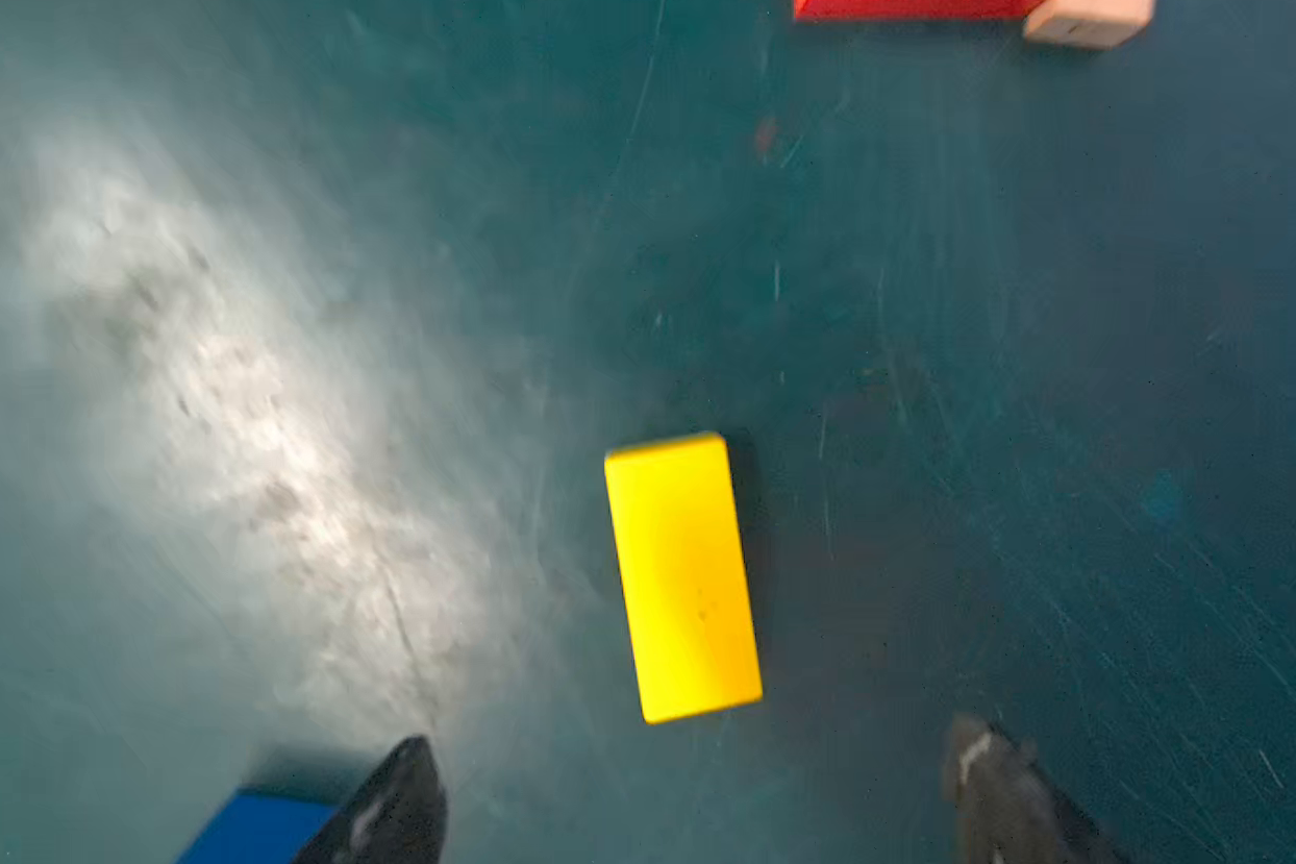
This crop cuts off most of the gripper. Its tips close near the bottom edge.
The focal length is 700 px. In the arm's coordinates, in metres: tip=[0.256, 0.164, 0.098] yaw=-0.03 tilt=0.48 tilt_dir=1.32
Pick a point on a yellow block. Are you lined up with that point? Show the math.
Yellow block: pixel (684, 577)
Going straight down, the gripper lands at: (668, 642)
Gap right in the image ≈ 0.004 m
Gap up in the image ≈ 0.014 m
Image right, in the arm's axes = (cos(yaw), sin(yaw)) = (cos(-0.03), sin(-0.03)) = (1.000, -0.030)
Image up, in the arm's axes = (-sin(yaw), cos(yaw)) = (0.030, 1.000)
Move = gap right × image right + gap up × image up = 0.004 × (1.000, -0.030) + 0.014 × (0.030, 1.000) = (0.004, 0.014) m
Target = tip + move = (0.256, 0.164) + (0.004, 0.014) = (0.260, 0.178) m
Length of the move = √(0.004² + 0.014²) = 0.015 m
Lined up (within 0.02 m)? 0.015 < 0.02, so yes
